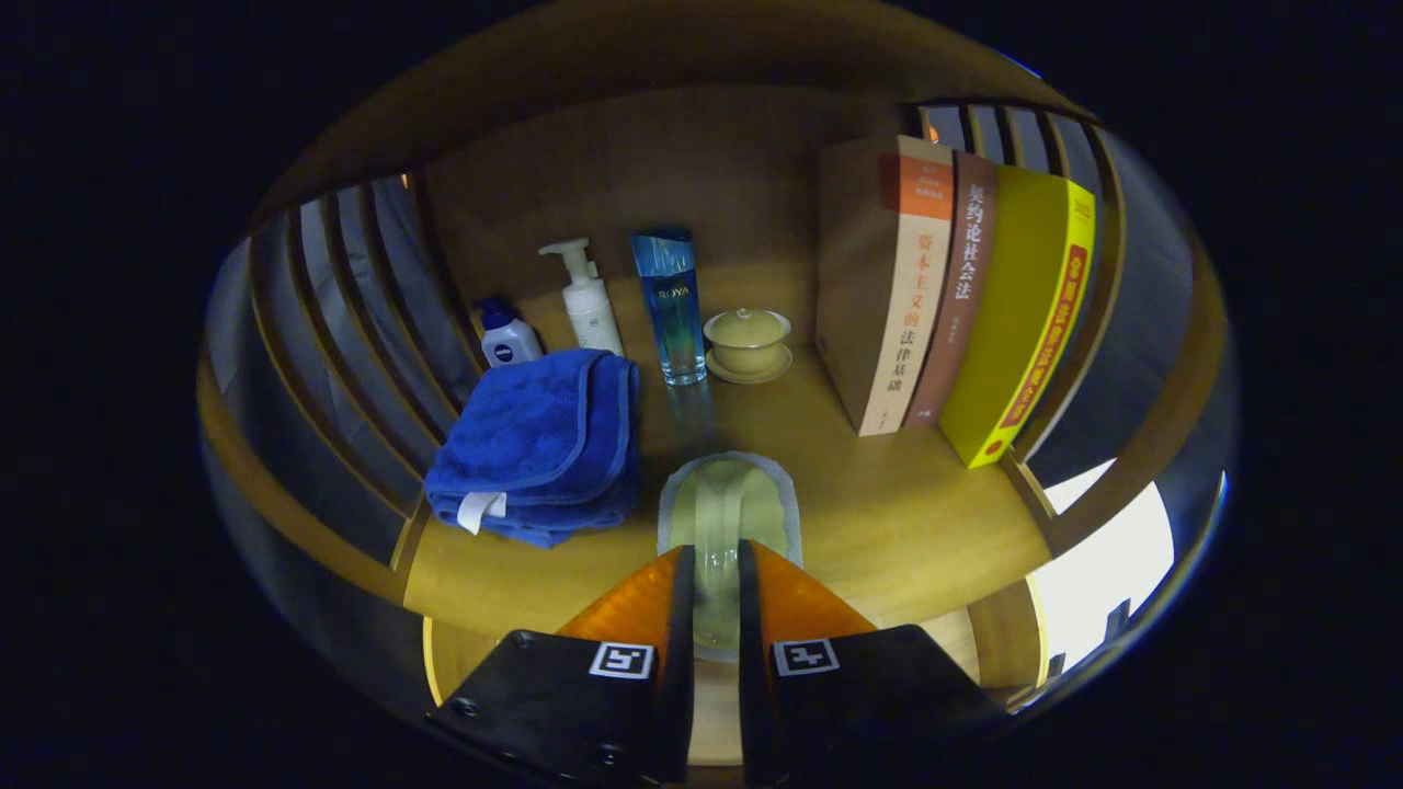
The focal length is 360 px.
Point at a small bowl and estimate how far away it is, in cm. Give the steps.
Pixel: (742, 332)
Endpoints: (707, 338), (784, 346)
Apparent size = √((784 − 707)² + (346 − 338)²) = 77 px
Real size ≈ 7.4 cm
Depth = focal length × real size ÷ apparent size = 360 × 7.4 ÷ 77 = 34.6 cm
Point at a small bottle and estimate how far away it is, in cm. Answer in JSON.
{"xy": [660, 244], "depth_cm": 27.1}
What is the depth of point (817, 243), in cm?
33.4
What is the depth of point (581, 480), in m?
0.231
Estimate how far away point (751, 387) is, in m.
0.373
